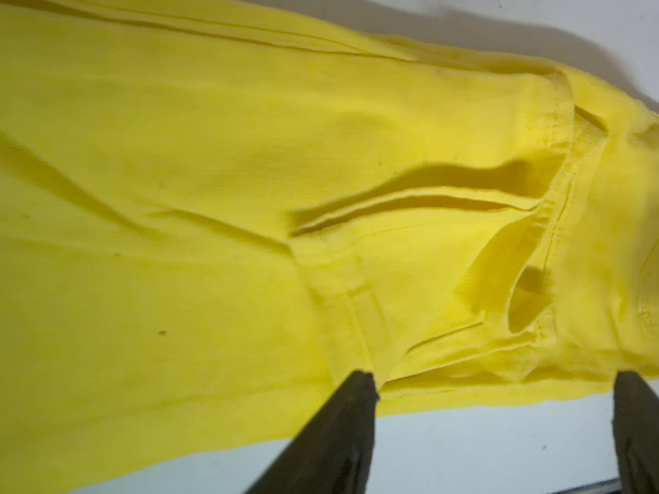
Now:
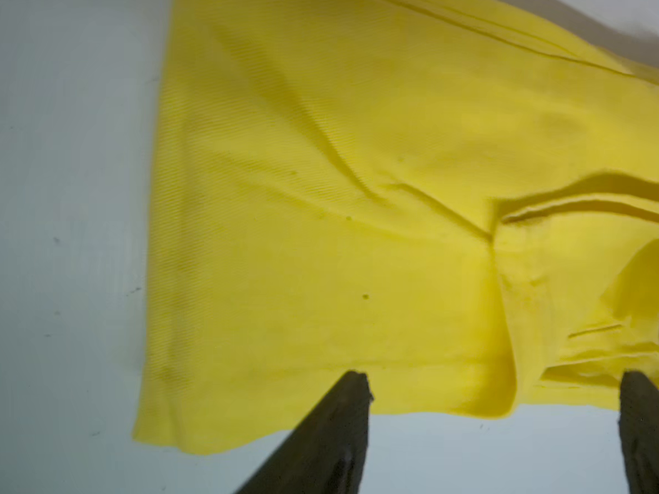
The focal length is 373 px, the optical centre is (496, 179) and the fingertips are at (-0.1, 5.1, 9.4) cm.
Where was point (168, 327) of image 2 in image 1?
out of view
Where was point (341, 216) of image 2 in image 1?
[104, 253]
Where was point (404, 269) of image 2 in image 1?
[200, 300]
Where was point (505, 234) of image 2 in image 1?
[299, 246]
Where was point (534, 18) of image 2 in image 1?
[294, 16]
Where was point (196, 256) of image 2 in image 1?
out of view
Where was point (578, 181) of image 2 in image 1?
[392, 179]
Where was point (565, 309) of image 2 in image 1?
[400, 313]
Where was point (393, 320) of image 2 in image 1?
[202, 353]
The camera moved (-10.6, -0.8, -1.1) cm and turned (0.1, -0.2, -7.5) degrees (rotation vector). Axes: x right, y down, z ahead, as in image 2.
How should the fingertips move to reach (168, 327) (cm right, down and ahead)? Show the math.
Match in image 1: out of view, so can't triangulate
Estimated depth ≈ 17.9 cm
Right of the camera ≈ -15.8 cm
Down from the camera ≈ 6.6 cm
Offset = (right, down, depth) - fingertips = (-15.8, 6.6, 17.9) - (-0.1, 5.1, 9.4) = (-15.7, 1.5, 8.5) cm
Between the fingers? no
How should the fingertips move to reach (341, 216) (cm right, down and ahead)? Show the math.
Match in image 1: (104, 253)
Lens distortion: small
With the camera's turn undone = (104, 253) rotated by (-0.1, 0.2, 7.5) degrees = (100, 202)
Parallax in x = 100 - 341 = -241 px
Pixels from centre = 100 - 496 = -396 px
Depth = (focal length · move right - pixels from centre · move ahead) / parallax = (373 · (-10.6) - (-396) · (-1.1)) / (-241) = (-3953.8 - 435.6) / (-241) = -4389.4 / (-241) = 18.2 cm
Right of the camera = (x - centre x) · depth / focal length = (341 - 496) · 18.2 / 373 = -7.6 cm
Down from the camera = (y - centre y) · depth / focal length = (216 - 179) · 18.2 / 373 = 1.8 cm
Offset = (right, down, depth) - fingertips = (-7.6, 1.8, 18.2) - (-0.1, 5.1, 9.4) = (-7.5, -3.3, 8.8) cm
Between the fingers? no
